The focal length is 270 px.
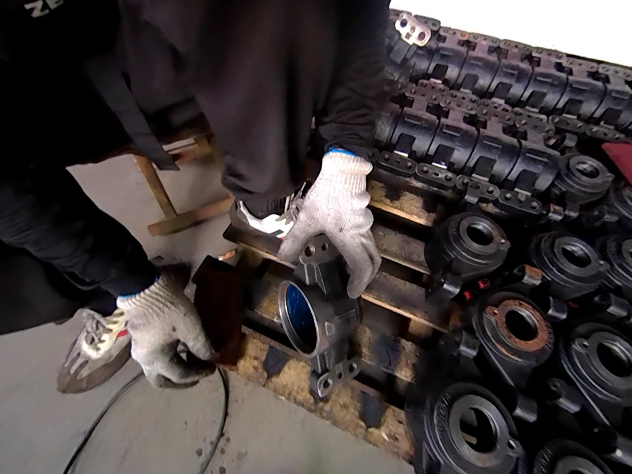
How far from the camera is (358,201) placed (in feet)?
1.046

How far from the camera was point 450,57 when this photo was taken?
0.717 m

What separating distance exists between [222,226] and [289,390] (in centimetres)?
40.9

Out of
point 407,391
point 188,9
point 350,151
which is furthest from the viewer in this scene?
point 407,391

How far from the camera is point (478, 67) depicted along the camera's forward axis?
0.703 m

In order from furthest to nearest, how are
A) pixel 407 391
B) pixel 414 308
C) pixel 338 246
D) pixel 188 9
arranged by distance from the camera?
pixel 414 308
pixel 407 391
pixel 338 246
pixel 188 9

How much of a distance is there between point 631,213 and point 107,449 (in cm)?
102.6

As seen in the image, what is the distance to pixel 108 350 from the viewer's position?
18.39 inches

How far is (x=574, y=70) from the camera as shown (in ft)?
2.334

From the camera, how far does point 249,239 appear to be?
0.536 meters

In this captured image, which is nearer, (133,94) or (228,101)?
(228,101)

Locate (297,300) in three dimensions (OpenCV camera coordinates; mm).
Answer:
(-31, 104, 437)

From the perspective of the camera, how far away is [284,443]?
45.9 cm

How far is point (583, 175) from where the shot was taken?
0.537 m

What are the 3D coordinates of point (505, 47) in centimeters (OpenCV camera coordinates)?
(52.7, -52.9, 74.0)

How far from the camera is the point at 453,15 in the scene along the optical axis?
99.0cm

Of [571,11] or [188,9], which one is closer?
[188,9]

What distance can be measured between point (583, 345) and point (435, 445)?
25.3 centimetres

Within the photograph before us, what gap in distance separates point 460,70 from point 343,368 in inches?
31.76

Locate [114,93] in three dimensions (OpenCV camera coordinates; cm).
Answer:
(-22.8, -16.2, 29.9)

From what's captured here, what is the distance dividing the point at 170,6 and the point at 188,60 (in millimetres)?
41

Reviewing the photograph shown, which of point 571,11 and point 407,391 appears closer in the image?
point 407,391

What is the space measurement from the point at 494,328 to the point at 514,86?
665 millimetres
